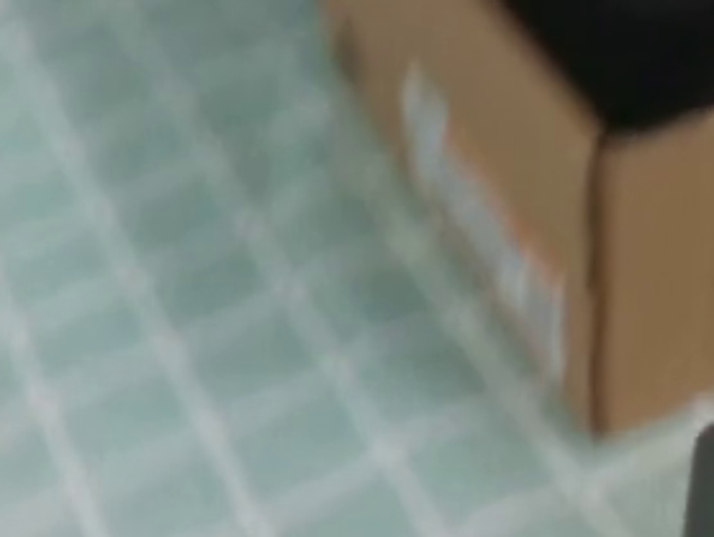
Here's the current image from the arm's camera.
What distance is the spot at 566,453 from the camera at?
Options: 86.7 cm | 49.4 cm
Answer: 49.4 cm
Tell me how far into the scene the spot at 235,484 sits, measured from the camera.
Options: 50.3 cm | 26.8 cm
Answer: 50.3 cm
How far into the scene is the spot at 383,263, counting from the camera?
Options: 55.6 cm | 30.3 cm
Answer: 55.6 cm
quick q: the spot at 625,499 under 90 cm from the cam?
Options: No | Yes
Answer: Yes
How far is the spot at 306,414 to the spot at 235,484?
Options: 3.4 cm | 1.7 cm | 0.9 cm
Answer: 3.4 cm
Based on this photo, what's the distance between the spot at 566,453 and the spot at 383,263?
Options: 10.2 cm | 6.1 cm
Answer: 10.2 cm
What's the distance between the spot at 11,476 and the spot at 625,499?
Options: 5.2 cm | 10.2 cm | 19.9 cm | 38.8 cm
Answer: 19.9 cm
